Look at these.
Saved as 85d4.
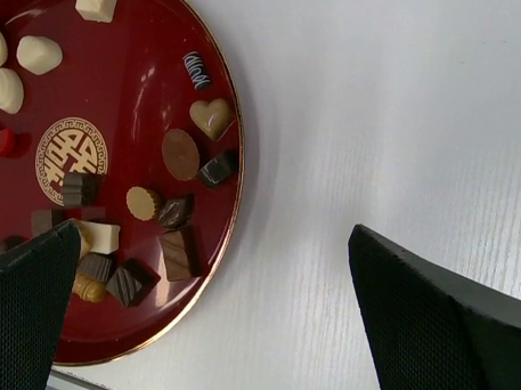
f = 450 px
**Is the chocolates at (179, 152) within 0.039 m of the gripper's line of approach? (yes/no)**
No.

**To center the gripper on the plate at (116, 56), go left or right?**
left

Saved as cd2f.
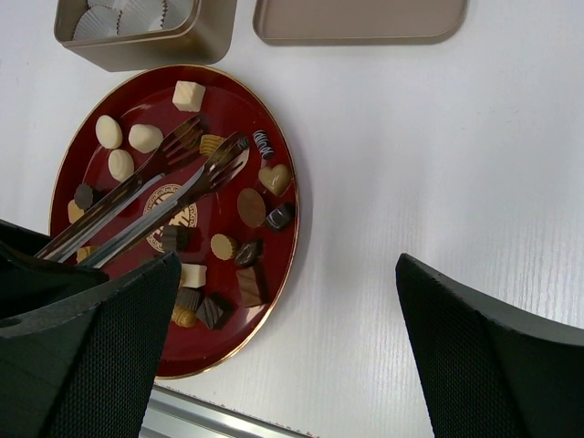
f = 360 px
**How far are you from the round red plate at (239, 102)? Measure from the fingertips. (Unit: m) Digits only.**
0.236

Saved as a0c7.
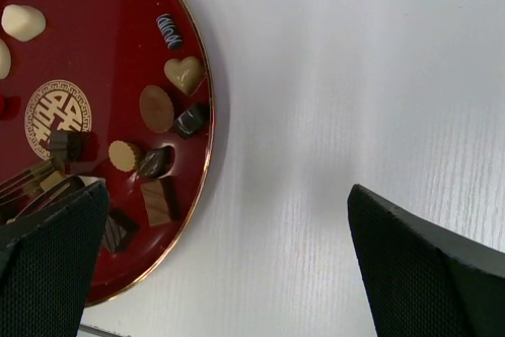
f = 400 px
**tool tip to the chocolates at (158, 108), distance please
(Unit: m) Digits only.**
0.151

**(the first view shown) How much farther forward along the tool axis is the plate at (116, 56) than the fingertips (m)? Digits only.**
0.206

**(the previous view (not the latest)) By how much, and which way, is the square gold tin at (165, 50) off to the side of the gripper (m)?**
0.123 left

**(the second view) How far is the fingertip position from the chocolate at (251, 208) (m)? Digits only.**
0.164

